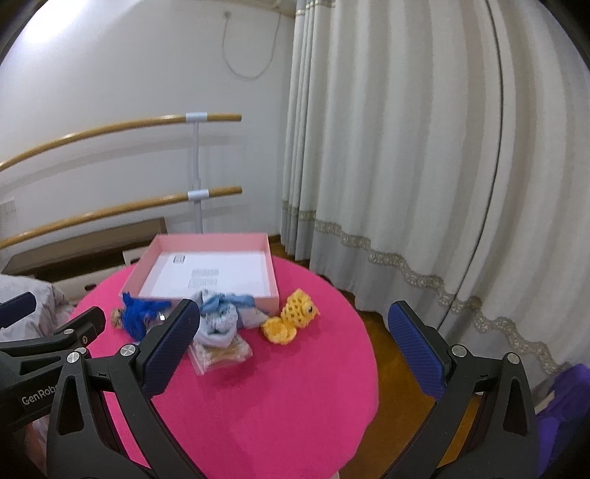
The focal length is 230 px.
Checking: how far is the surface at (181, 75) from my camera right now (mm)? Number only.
984
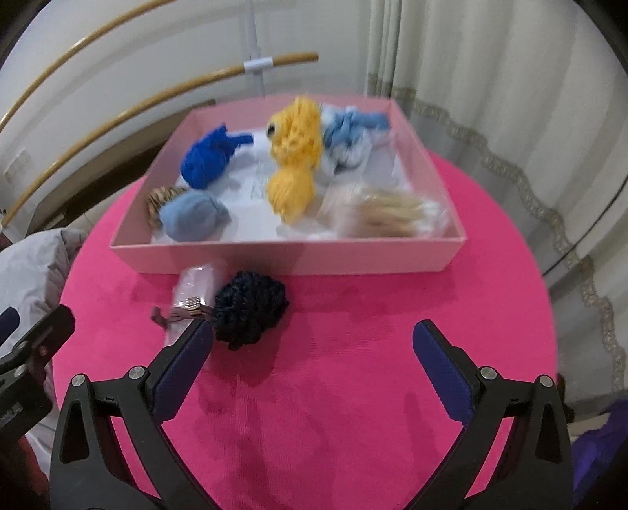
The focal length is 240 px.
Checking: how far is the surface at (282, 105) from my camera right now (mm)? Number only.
254
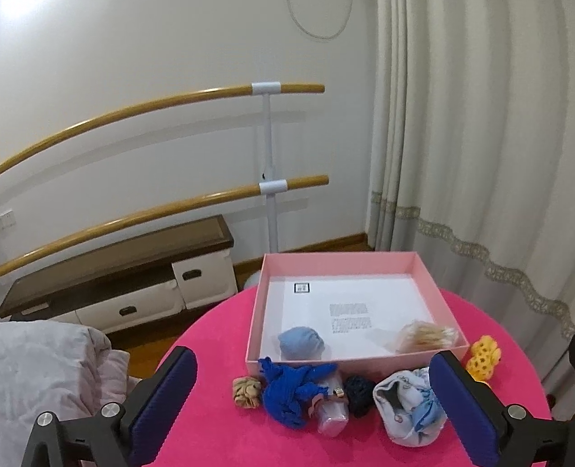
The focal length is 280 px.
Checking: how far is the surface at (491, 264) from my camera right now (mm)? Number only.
927
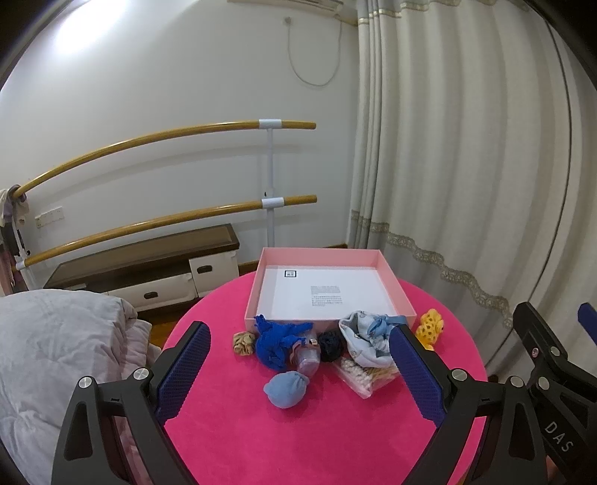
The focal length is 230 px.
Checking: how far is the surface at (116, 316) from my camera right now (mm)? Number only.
554
